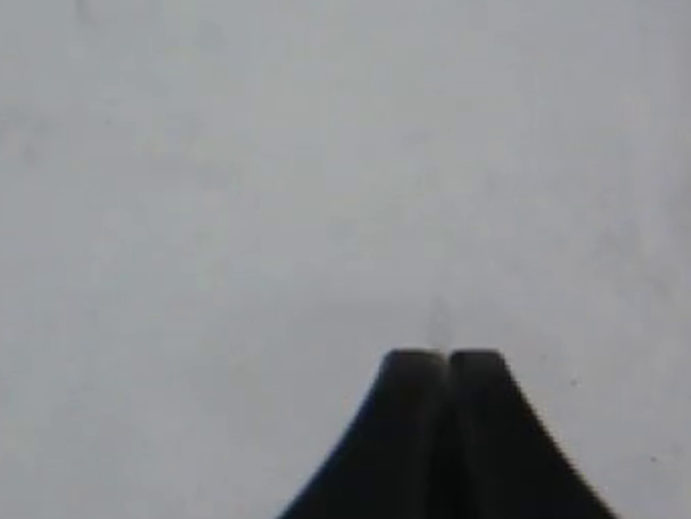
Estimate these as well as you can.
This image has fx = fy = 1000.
Quick one: the surface at (521, 43) or the surface at (517, 434), which is farther out from the camera?
A: the surface at (517, 434)
B: the surface at (521, 43)

B

Quick one: the surface at (544, 280) or the surface at (246, 511), which is farther out from the camera?
A: the surface at (246, 511)
B: the surface at (544, 280)

B

Quick one: the surface at (588, 140) or the surface at (685, 449), which is farther out from the camera?
A: the surface at (685, 449)
B: the surface at (588, 140)

B

What's the z-distance of the surface at (560, 234) from the camera?
A: 290 mm
B: 152 mm

A

What's the distance between the surface at (560, 234) and the surface at (517, 434)?
A: 426 mm
B: 200 mm

B

What's the straight distance from the surface at (246, 511) over to the surface at (685, 449)?
A: 217 mm
B: 77 mm
C: 109 mm
D: 154 mm

C

Judging from the image, how far is the surface at (544, 280) from the surface at (588, 140)?
A: 64 mm
B: 90 mm

A

